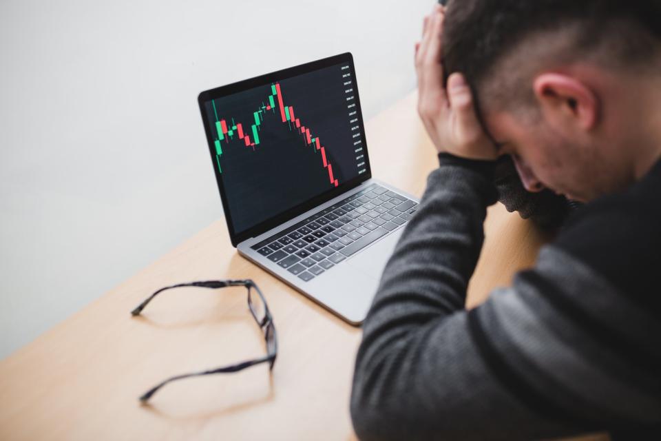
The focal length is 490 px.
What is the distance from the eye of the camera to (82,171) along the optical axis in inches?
36.3

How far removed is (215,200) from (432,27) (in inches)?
29.8

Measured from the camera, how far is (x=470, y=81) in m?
0.57

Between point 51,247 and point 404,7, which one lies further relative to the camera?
point 404,7

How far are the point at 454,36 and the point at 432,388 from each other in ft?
1.25

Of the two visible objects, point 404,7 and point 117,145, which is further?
point 404,7

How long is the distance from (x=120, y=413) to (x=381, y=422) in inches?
12.7

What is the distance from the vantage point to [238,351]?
0.66m

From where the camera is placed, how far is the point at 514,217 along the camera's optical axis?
0.89 meters

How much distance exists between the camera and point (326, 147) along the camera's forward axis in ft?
3.04

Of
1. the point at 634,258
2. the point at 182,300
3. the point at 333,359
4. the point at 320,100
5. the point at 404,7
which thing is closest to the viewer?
the point at 634,258

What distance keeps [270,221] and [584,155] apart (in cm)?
51

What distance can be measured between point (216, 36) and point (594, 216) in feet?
2.94

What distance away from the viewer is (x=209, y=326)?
0.70m

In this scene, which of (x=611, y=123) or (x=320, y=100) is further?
(x=320, y=100)

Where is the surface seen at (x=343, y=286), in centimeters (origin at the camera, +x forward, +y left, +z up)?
(73, -2, -10)

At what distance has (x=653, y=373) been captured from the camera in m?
0.38

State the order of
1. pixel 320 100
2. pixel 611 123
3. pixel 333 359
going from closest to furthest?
pixel 611 123, pixel 333 359, pixel 320 100

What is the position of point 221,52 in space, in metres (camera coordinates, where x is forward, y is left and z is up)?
(1.09, 0.24, 0.37)

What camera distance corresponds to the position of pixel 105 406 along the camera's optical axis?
597 mm

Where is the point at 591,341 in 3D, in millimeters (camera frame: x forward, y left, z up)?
(380, -202, -94)

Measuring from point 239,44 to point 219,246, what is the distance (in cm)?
51

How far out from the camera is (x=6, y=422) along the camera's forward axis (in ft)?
1.94
